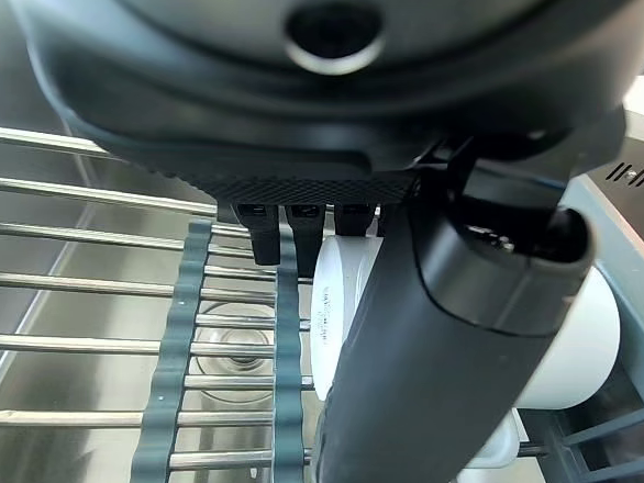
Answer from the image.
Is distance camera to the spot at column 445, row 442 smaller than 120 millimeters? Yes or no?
yes
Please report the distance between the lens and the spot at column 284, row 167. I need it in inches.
I'd say 2.5 inches.
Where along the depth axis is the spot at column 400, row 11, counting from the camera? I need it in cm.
Its depth is about 4.3 centimeters.
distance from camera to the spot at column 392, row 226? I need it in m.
It's roughly 0.068 meters from the lens.
